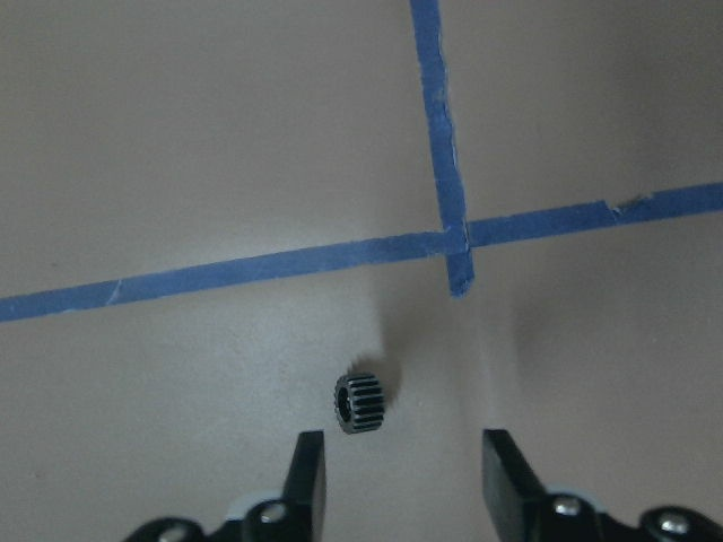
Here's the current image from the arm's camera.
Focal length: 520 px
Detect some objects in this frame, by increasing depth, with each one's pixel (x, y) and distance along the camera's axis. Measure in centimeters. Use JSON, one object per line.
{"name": "blue tape", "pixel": [706, 198], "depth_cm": 18.5}
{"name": "black gear", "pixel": [358, 398], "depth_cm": 19.0}
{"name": "blue tape", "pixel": [459, 223], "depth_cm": 19.5}
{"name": "blue tape", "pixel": [407, 246], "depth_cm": 19.8}

